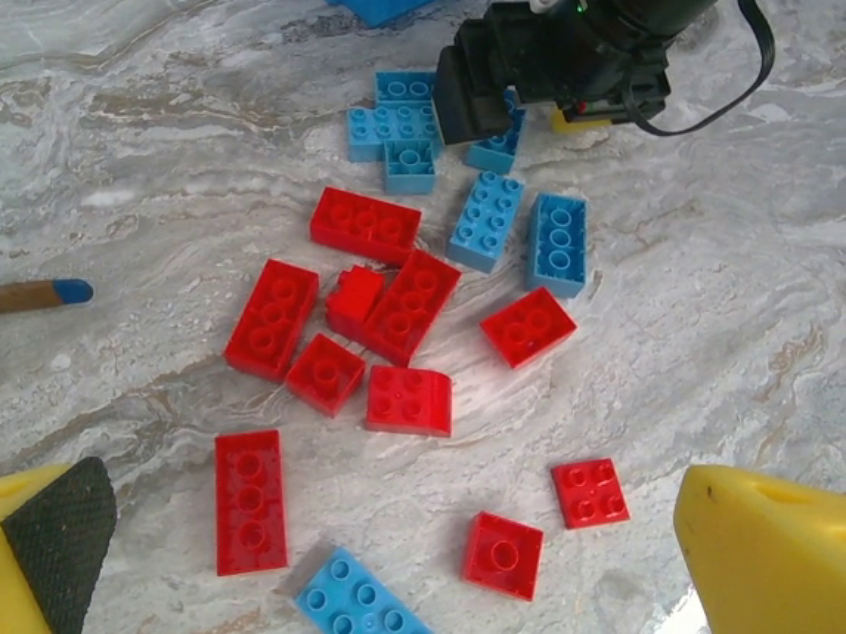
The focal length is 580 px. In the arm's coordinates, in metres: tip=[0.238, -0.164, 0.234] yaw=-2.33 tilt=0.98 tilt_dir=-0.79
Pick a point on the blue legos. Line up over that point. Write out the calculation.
Blue legos: at (493, 207)
Where the gripper would land: (367, 579)
Offset right in the picture: about 0.077 m
Offset up in the picture: about 0.214 m
Picture right, in the arm's axes = (cos(yaw), sin(yaw)) = (cos(-2.33), sin(-2.33)) = (-0.688, -0.725)
Picture up, in the arm's axes = (-sin(yaw), cos(yaw)) = (0.725, -0.688)
Move = offset right * picture right + offset up * picture up = 0.077 * (-0.688, -0.725) + 0.214 * (0.725, -0.688) = (0.102, -0.203) m
Goal = tip + move = (0.238, -0.164) + (0.102, -0.203) = (0.340, -0.367) m
Length of the move = sqrt(0.102^2 + (-0.203)^2) = 0.227 m
Lined up to begin with (within 0.02 m)? 0.227 >= 0.02, so no
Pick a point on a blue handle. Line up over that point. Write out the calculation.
Blue handle: at (73, 291)
Where the gripper would land: (367, 579)
Offset right in the picture: about -0.172 m
Offset up in the picture: about 0.145 m
Picture right, in the arm's axes = (cos(yaw), sin(yaw)) = (cos(-2.33), sin(-2.33)) = (-0.688, -0.725)
Picture up, in the arm's axes = (-sin(yaw), cos(yaw)) = (0.725, -0.688)
Move = offset right * picture right + offset up * picture up = -0.172 * (-0.688, -0.725) + 0.145 * (0.725, -0.688) = (0.223, 0.025) m
Goal = tip + move = (0.238, -0.164) + (0.223, 0.025) = (0.461, -0.139) m
Length of the move = sqrt(0.223^2 + 0.025^2) = 0.224 m
Lined up to begin with (within 0.02 m)? 0.224 >= 0.02, so no
